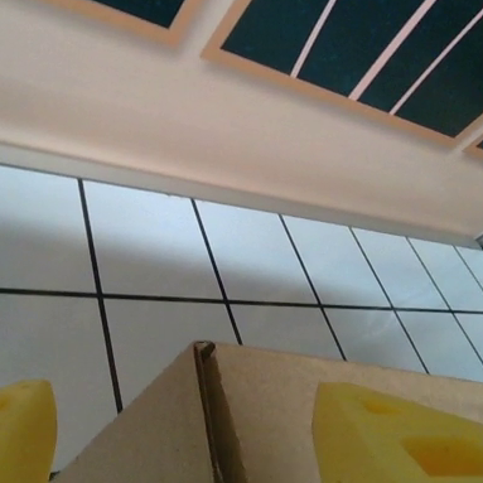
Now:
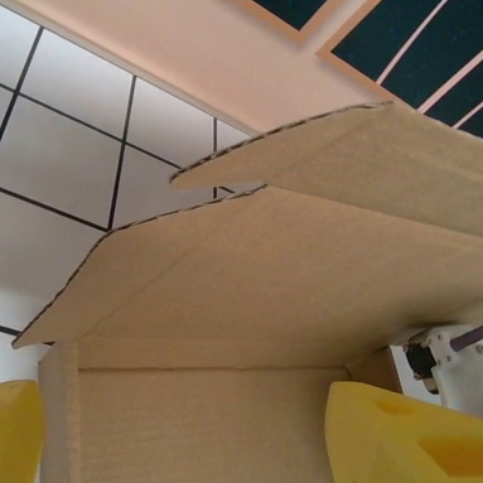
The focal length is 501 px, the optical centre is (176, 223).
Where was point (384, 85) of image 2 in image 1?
[300, 76]
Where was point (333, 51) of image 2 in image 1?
[224, 47]
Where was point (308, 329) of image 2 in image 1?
out of view
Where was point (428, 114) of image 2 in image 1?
[362, 99]
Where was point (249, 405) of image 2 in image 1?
out of view
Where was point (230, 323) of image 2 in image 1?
out of view
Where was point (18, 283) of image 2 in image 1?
out of view
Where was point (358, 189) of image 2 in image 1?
out of view
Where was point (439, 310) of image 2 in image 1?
out of view
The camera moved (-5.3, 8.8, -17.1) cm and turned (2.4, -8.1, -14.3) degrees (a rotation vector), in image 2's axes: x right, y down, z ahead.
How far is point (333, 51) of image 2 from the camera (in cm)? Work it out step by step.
Match in image 1: (224, 47)
Lens distortion: small
Without the rotation = (224, 47) rotated by (-2.4, 8.1, 14.3) degrees = (336, 92)
Parallax in y = 92 - 51 = 41 px
Pixels from centre = 92 - 223 = -131 px
Depth = (focal length · move down - pixels from centre · move ahead) / parallax = (501 · 8.8 - (-131) · (-17.1)) / 41 = (4408.8 - 2240.1) / 41 = 2168.7 / 41 = 52.9 cm
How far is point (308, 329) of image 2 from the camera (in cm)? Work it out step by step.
Match in image 1: out of view, so can't triangulate
Depth by eye ≈ 30.9 cm
